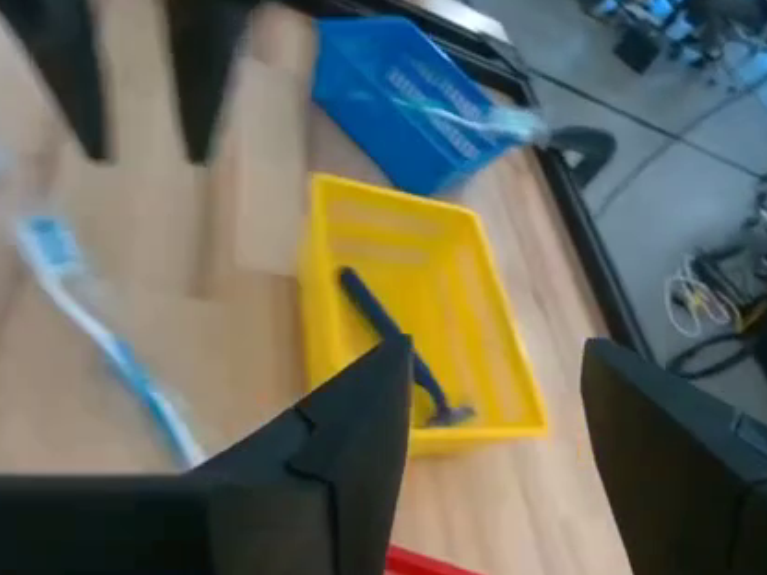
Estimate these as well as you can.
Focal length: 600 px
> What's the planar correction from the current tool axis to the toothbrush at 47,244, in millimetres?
Move 198 millimetres left and 35 millimetres down.
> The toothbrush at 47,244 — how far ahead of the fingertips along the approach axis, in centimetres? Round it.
Around 16 centimetres to go.
